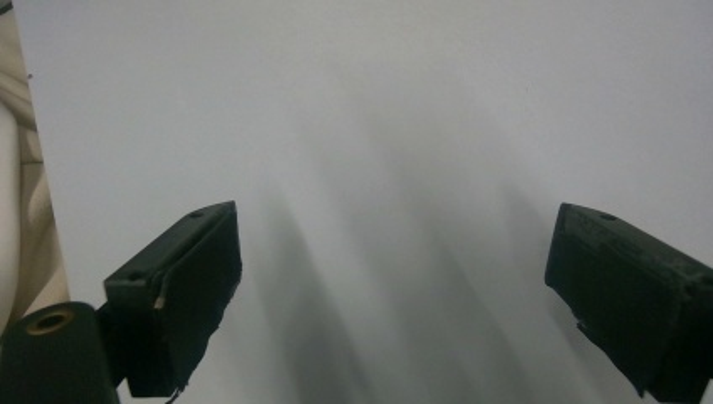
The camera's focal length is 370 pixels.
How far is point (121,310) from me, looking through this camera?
It's about 60 millimeters away.
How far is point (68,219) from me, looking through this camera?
It's about 137 millimeters away.
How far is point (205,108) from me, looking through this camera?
It's about 156 millimeters away.
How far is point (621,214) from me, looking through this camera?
It's about 136 millimeters away.
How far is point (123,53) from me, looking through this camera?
It's about 170 millimeters away.
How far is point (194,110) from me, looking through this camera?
It's about 156 millimeters away.
